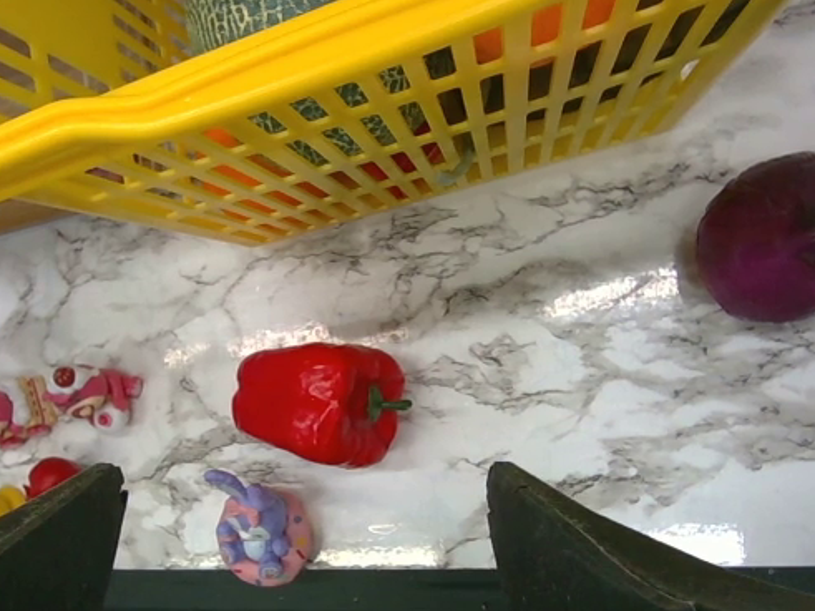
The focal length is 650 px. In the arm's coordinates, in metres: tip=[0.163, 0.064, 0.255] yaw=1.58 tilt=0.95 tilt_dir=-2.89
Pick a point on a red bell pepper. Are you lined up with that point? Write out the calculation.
Red bell pepper: pixel (321, 404)
Spot straight below the gripper: (453, 441)
Error right in the picture: about -0.057 m
Error up in the picture: about 0.022 m
Picture right, in the arm's axes = (cos(yaw), sin(yaw)) = (cos(1.58), sin(1.58)) = (-0.009, 1.000)
Picture up, in the arm's axes = (-sin(yaw), cos(yaw)) = (-1.000, -0.009)
Move = error right * picture right + error up * picture up = -0.057 * (-0.009, 1.000) + 0.022 * (-1.000, -0.009) = (-0.021, -0.057) m
Goal = tip + move = (0.163, 0.064) + (-0.021, -0.057) = (0.142, 0.007) m
Length of the move = sqrt((-0.021)^2 + (-0.057)^2) = 0.061 m
Lined up (within 0.02 m)? 0.061 >= 0.02, so no
